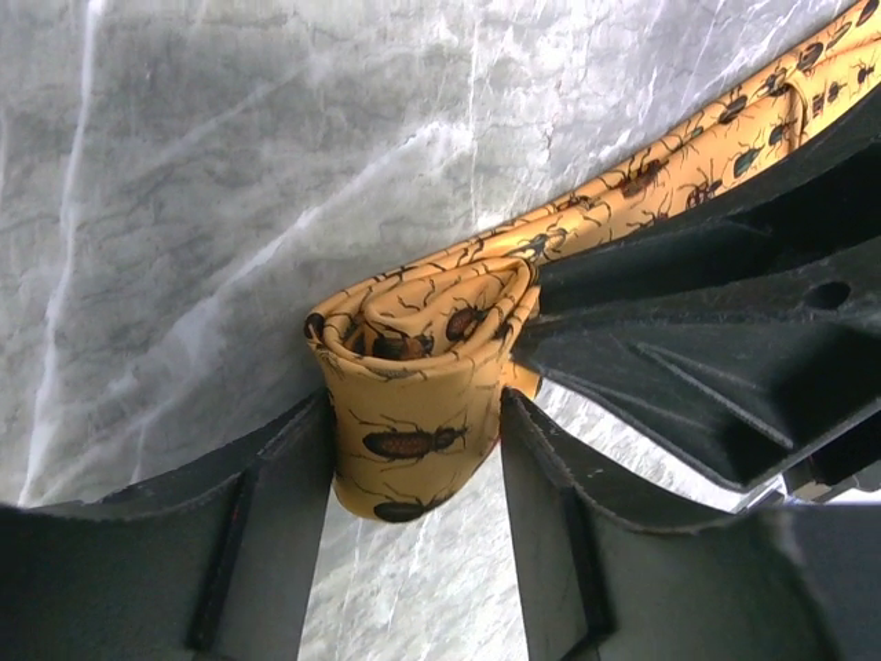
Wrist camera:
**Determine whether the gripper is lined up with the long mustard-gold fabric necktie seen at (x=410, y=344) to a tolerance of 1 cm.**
no

